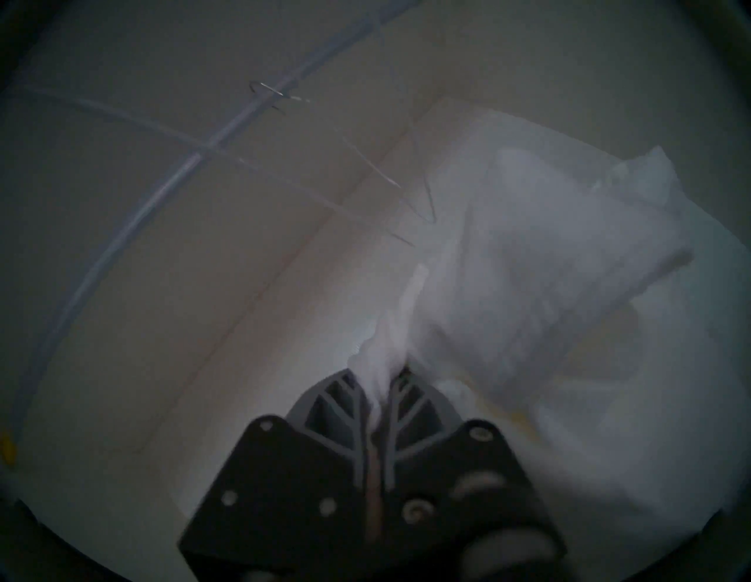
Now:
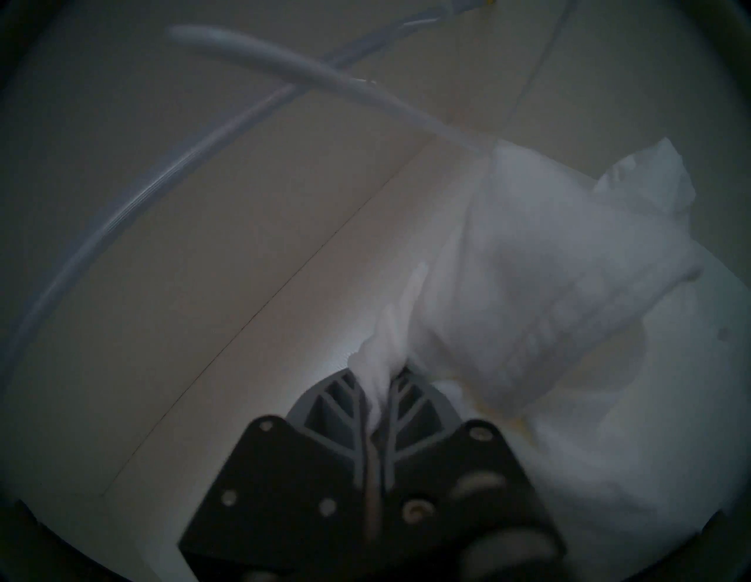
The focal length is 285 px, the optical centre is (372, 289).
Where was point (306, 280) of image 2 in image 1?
[313, 252]
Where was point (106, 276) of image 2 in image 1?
[145, 252]
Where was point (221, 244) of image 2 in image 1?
[237, 222]
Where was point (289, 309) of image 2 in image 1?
[299, 278]
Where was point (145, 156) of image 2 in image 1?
[170, 155]
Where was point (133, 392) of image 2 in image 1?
[171, 350]
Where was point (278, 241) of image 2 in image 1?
[285, 219]
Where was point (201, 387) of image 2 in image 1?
[228, 347]
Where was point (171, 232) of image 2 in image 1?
[195, 215]
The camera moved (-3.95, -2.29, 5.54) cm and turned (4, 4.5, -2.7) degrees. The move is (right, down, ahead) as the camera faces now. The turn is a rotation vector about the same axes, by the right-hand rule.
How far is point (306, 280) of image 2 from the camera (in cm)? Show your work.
In image 1: (313, 252)
Lens distortion: small
Corrected for the turn = (313, 252) rotated by (-4, -4.5, 2.7) degrees = (291, 268)
Disparity in x = 291 - 306 = -15 px
Pixels from centre = 291 - 372 = -81 px
Depth = (focal length * move right - pixels from centre * move ahead) / disparity = (285 * (-3.95) - (-81) * 5.54) / (-15) = (-1125.75 - (-448.74)) / (-15) = -677.01 / (-15) = 45.1 cm
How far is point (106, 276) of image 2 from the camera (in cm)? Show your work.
In image 1: (145, 252)
Lens distortion: too large to triangulate
Depth: about 21.3 cm
